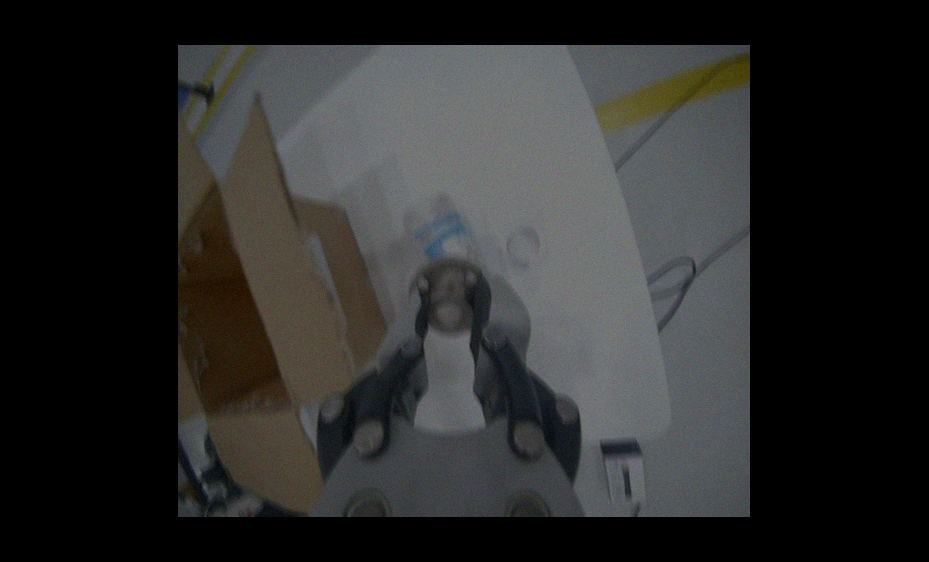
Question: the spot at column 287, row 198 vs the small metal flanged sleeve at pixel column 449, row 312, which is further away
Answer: the spot at column 287, row 198

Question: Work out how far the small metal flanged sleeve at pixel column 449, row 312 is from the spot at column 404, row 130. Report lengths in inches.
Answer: 11.3 in

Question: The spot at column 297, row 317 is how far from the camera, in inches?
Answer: 7.1 in

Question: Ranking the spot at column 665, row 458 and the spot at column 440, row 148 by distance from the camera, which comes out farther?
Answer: the spot at column 665, row 458

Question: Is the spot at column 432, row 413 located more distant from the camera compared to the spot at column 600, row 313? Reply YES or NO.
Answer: YES

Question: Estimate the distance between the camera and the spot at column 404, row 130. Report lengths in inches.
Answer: 11.3 in

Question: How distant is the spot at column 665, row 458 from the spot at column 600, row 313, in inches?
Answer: 37.4 in

